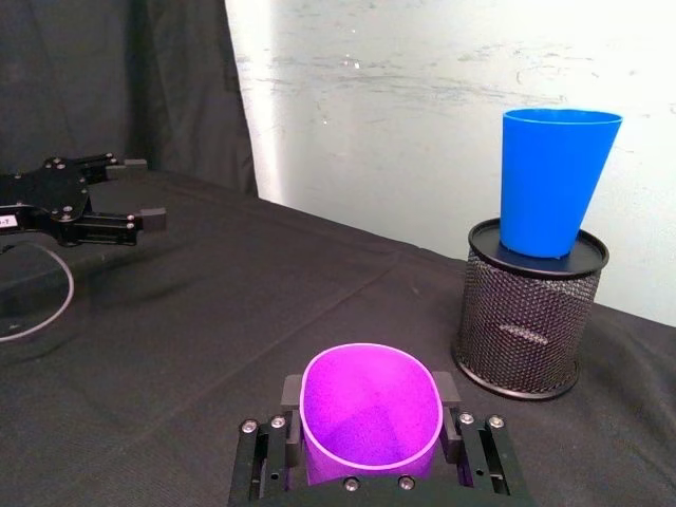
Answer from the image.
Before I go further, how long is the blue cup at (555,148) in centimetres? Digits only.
9.4
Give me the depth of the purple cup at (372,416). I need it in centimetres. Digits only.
16.9
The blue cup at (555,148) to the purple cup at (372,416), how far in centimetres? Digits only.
16.6
